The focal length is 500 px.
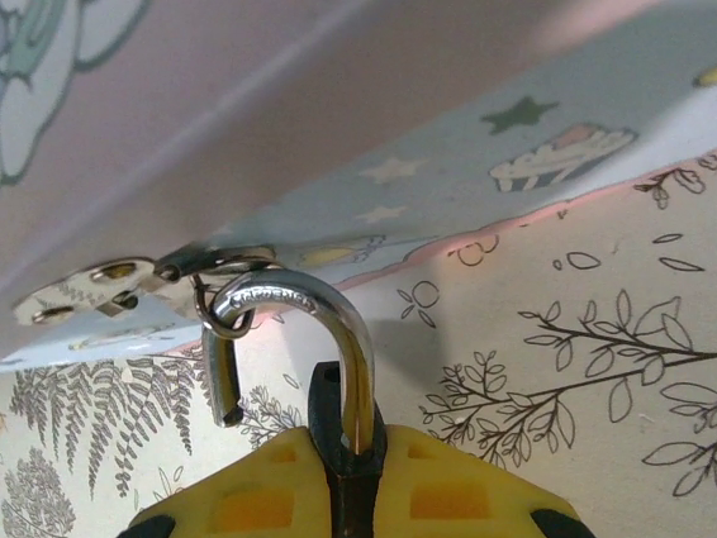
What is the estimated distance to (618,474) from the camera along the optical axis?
81 millimetres

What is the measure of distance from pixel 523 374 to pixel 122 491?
0.490 feet

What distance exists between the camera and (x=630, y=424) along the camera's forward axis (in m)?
0.08

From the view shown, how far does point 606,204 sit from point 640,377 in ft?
0.10

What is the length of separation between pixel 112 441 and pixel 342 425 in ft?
0.43

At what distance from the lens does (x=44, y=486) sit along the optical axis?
0.675ft

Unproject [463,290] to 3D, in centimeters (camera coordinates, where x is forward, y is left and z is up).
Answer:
(9.8, -2.1, -0.4)

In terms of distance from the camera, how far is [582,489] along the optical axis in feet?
0.28

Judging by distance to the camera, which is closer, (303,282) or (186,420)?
(303,282)

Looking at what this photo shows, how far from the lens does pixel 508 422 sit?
0.302ft

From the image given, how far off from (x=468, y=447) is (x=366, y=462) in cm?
2.8

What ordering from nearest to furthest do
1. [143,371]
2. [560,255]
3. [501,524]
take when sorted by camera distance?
[501,524] → [560,255] → [143,371]

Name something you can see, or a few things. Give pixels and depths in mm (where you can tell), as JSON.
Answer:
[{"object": "hasp", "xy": [101, 291]}, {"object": "tin", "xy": [318, 94]}, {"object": "padlock", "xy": [324, 408], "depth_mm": 88}]

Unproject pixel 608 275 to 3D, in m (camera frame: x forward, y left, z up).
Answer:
(0.083, -0.042, -0.001)

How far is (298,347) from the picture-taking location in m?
0.12

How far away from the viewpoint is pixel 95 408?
0.594ft

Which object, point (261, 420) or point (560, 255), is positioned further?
point (261, 420)

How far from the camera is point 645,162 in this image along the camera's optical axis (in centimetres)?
7.2
